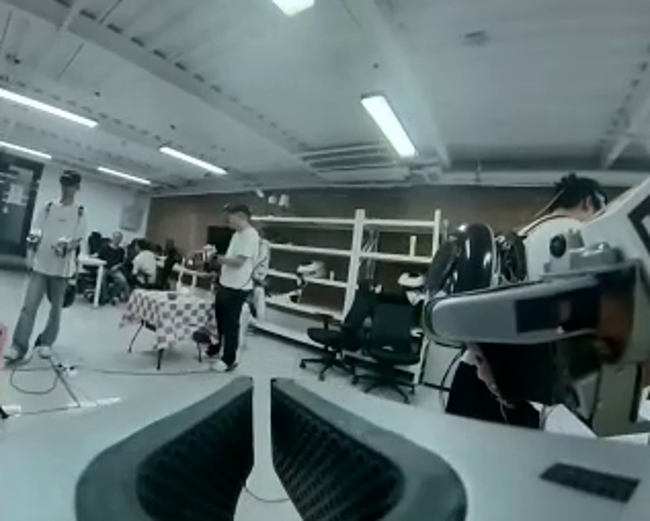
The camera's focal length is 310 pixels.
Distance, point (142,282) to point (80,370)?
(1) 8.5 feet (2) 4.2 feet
1
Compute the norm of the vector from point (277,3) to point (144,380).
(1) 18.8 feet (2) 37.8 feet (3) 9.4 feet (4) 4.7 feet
3
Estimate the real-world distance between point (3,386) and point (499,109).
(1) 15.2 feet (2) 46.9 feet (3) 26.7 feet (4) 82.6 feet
1
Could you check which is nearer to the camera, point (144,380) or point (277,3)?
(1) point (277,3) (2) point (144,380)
1
